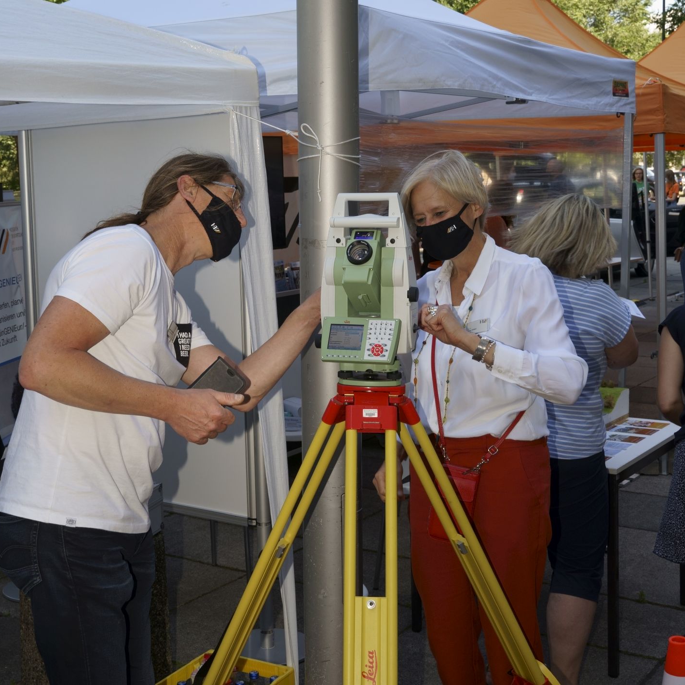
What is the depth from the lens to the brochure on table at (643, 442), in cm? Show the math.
Edge pixels: (608, 470), (679, 426)
Real size across the view ≈ 37.1 cm
Apparent size = √((679 - 608)² + (470 - 426)²) = 84 px
Focal length ≈ 920 px
Distance = focal length × real size / apparent size = 920 × 37.1 / 84 = 406.3 cm
